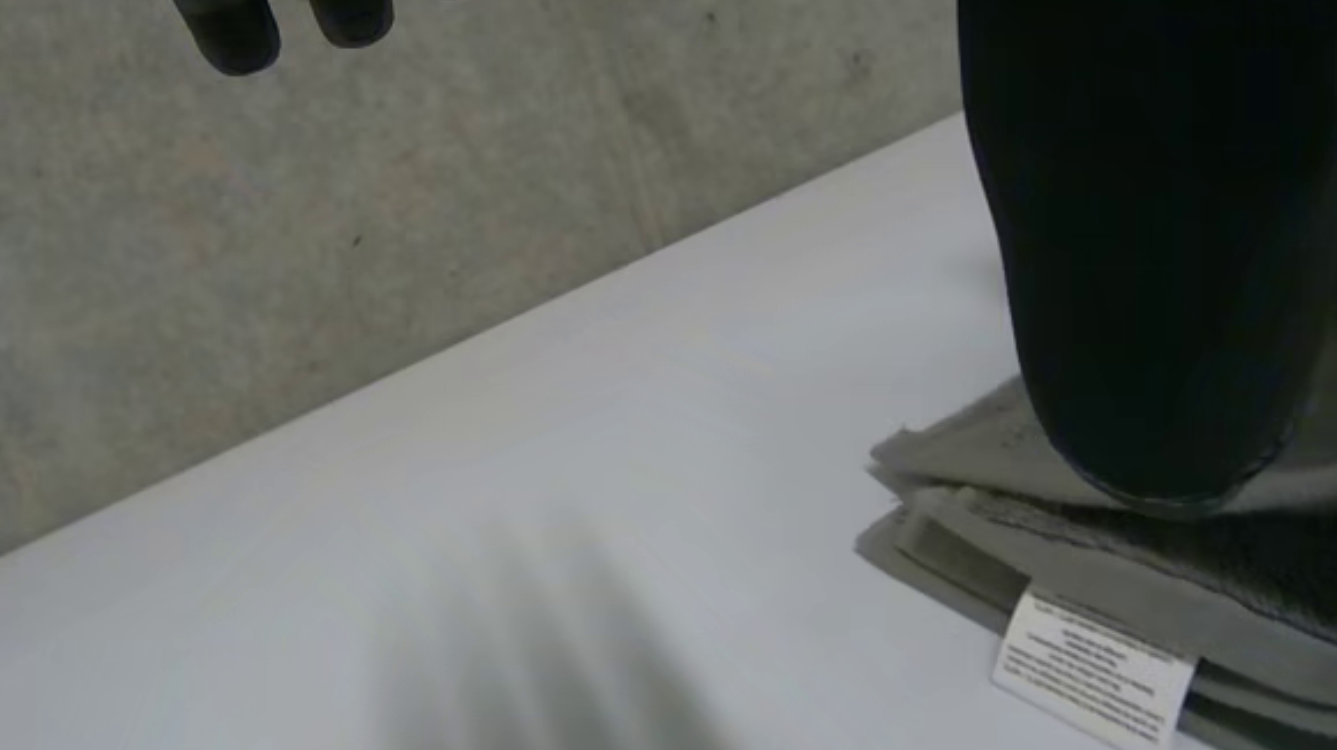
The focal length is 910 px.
> depth from camera for the towel seen at (1257, 705)
21.5cm
> What's the actual width across the white printed care label?
2.9cm
